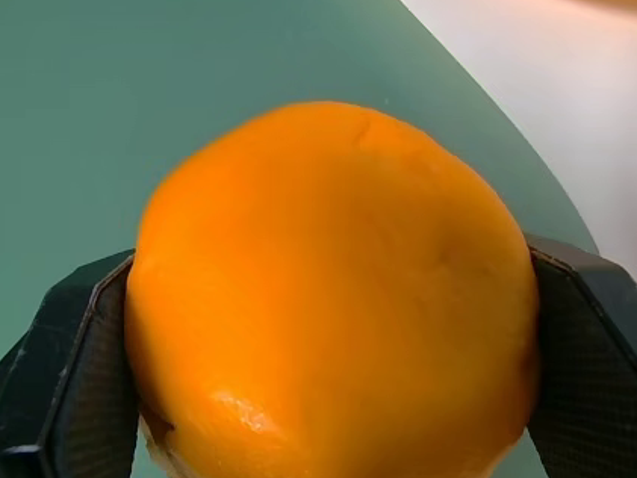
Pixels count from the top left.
Quick one: depth of the orange-yellow round fruit near (330, 319)?

0.070 m

Determine the additional camera distance of the spot at pixel (542, 111) over the spot at pixel (335, 342).

0.105 m

Compute the depth of the spot at pixel (574, 273) in camera coordinates.

0.078 m

Please report the distance between the lens and the spot at pixel (403, 262).

0.075 m

So how far away from us is the spot at pixel (198, 471) in this picture?

0.071 m

How far off is the spot at pixel (580, 150) from whoever took this picture?

0.169 m

